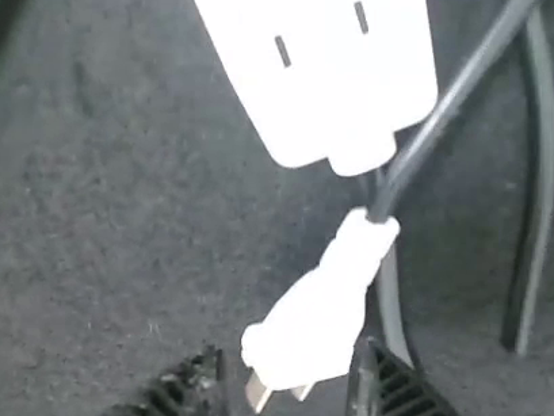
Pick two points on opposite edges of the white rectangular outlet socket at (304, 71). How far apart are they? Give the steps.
Physical size ~ 3.3 cm
Edge pixels: (226, 71), (434, 71)
Size in pixels = 434 - 226 = 208 px
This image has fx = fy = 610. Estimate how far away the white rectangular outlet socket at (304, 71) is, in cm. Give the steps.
Distance from the camera = focal length * physical size / size in pixels = 610 * 3.3 / 208 = 9.7 cm
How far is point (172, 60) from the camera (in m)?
0.11
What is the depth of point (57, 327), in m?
0.14
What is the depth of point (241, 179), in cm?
12.3
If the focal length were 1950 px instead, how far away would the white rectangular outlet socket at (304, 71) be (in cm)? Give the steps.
Distance from the camera = focal length * physical size / size in pixels = 1950 * 3.3 / 208 = 30.9 cm
